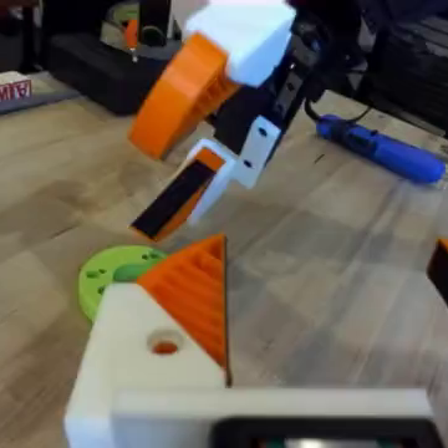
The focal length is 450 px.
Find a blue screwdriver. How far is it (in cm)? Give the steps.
Position in the image: (402, 157)
Opposite edges: (319, 117), (442, 177)
Span in pixels = sqrt((442 - 319)^2 + (177 - 117)^2) = 137 px
Actual span ≈ 20.8 cm
Distance = focal length * actual span / span in pixels = 450 * 20.8 / 137 = 68.3 cm
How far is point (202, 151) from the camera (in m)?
0.34
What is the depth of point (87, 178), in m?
0.49
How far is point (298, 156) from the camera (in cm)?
66.9
